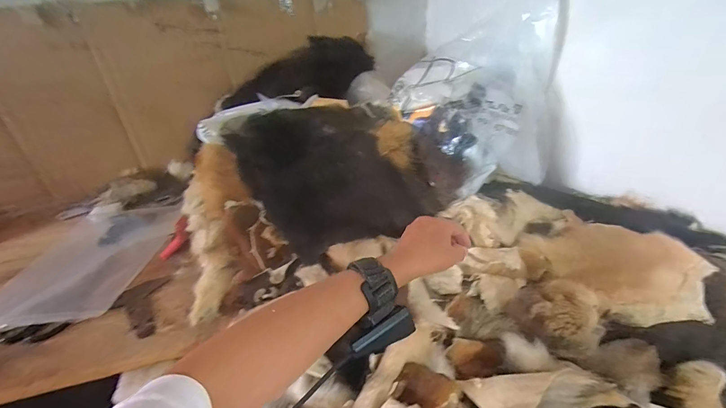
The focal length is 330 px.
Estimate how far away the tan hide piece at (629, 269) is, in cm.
43.7
